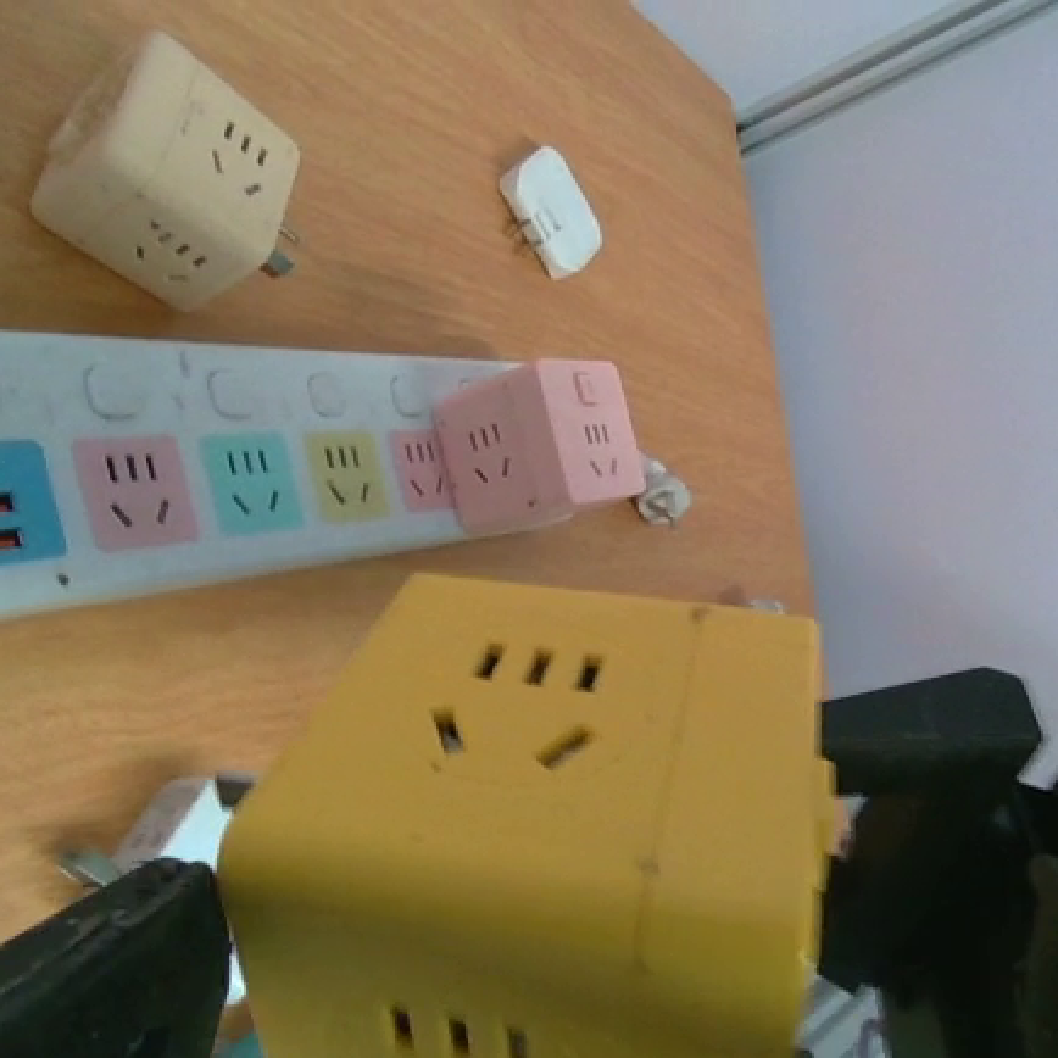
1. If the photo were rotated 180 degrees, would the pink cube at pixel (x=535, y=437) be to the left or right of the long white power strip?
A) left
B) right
A) left
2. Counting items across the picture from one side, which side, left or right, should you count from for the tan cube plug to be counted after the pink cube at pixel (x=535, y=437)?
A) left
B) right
B) right
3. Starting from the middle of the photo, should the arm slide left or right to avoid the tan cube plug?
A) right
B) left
A) right
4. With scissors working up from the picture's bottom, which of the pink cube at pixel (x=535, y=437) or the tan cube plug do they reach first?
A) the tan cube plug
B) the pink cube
B) the pink cube
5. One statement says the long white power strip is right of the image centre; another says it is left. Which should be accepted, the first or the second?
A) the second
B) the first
A) the second
